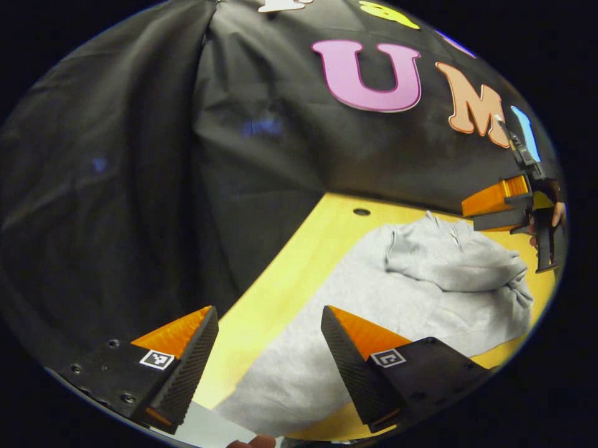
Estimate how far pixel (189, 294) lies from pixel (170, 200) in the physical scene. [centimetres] Roughly 39.2 centimetres in a straight line.
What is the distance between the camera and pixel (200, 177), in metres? Roughly 0.588 metres.
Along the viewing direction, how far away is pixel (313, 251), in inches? Approximately 14.5 inches.
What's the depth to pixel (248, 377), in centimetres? Its depth is about 14.1 centimetres.
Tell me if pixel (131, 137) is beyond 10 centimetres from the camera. Yes.
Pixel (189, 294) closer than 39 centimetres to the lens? No.
